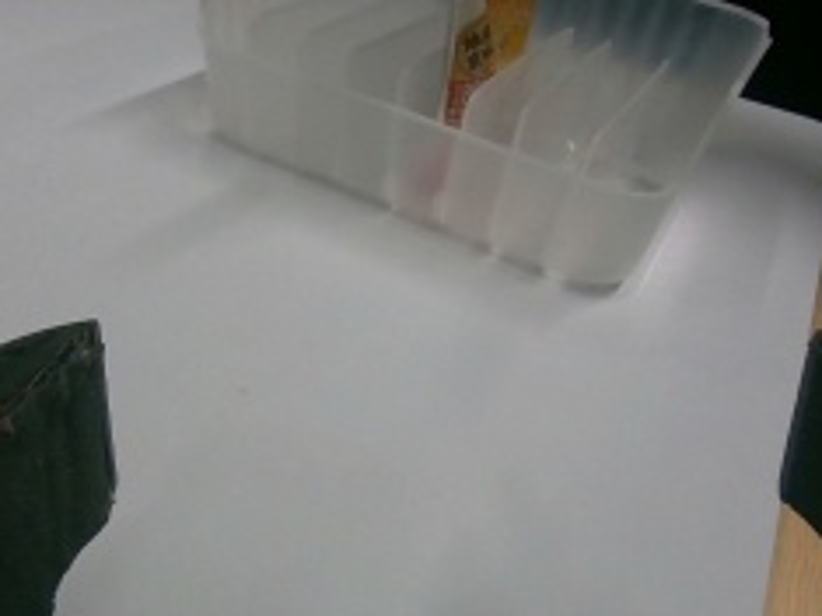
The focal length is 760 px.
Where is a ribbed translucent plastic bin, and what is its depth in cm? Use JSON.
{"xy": [550, 183], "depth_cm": 28.7}
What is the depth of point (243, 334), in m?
0.264
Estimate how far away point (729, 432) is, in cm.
26.2
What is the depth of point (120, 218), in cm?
30.7
